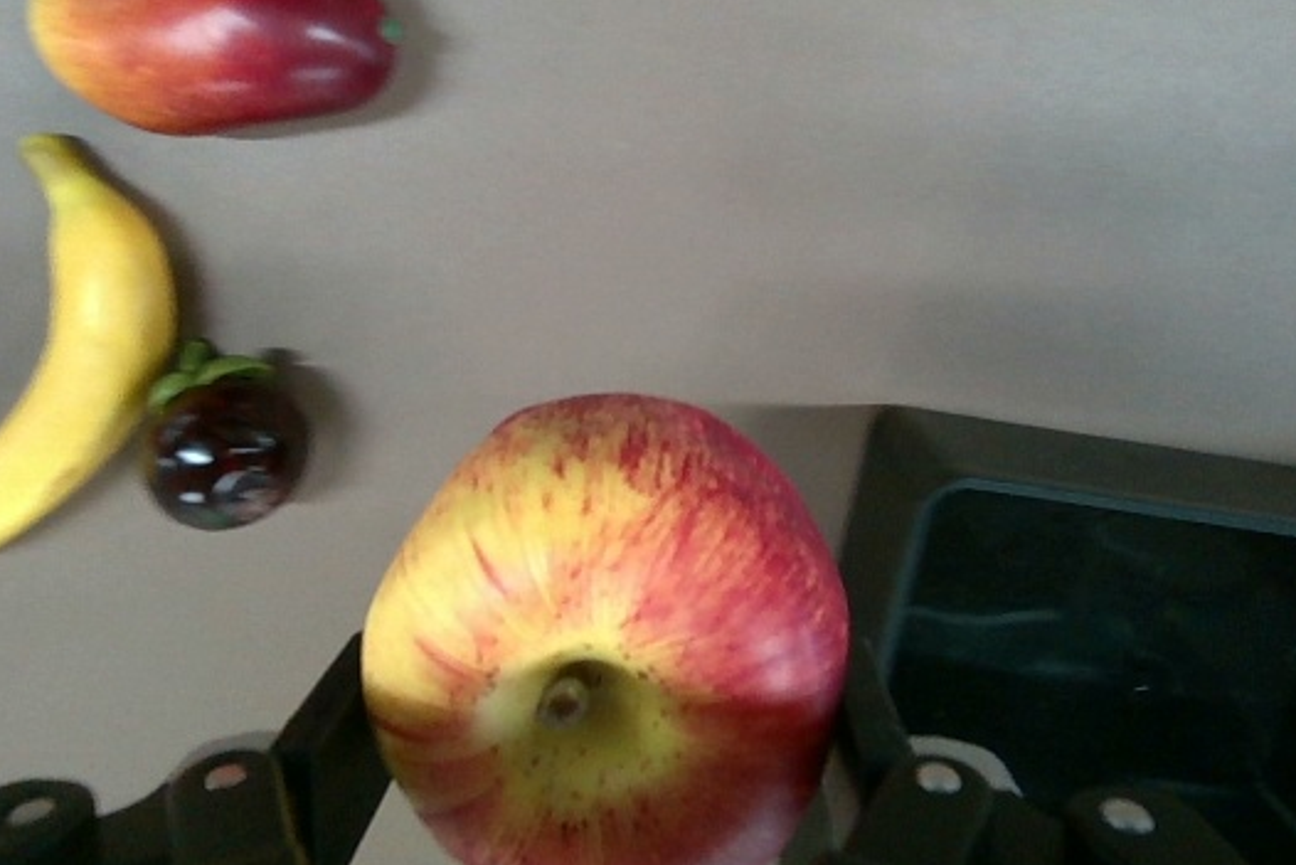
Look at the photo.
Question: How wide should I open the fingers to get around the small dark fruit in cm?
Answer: 5.8

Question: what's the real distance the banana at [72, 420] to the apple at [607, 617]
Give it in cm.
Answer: 32.1

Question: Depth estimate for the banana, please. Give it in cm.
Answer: 35.6

